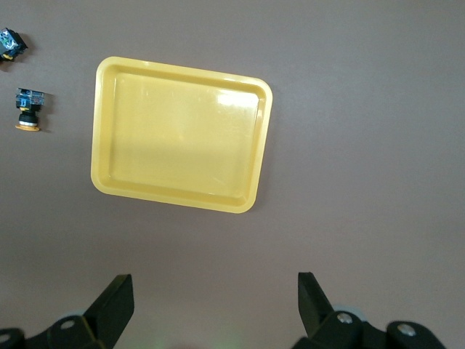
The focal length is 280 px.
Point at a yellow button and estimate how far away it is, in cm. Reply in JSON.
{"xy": [29, 110], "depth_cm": 53.2}
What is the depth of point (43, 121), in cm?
56.7
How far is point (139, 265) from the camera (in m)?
0.62
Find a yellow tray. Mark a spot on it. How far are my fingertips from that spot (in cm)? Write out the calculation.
Where the fingertips would meet: at (215, 278), depth ≈ 16.4 cm
Yellow tray: at (182, 134), depth ≈ 56.5 cm
Forward = object depth − fingertip depth = 56.5 − 16.4 = 40.1 cm
Right of the fingertips ≈ -9.4 cm
Down from the fingertips ≈ -14.2 cm
Straight-line distance = √(forward² + right² + down²) = √(40.1² + (-9.4)² + (-14.2)²) = 43.6 cm
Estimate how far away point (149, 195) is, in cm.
56.5
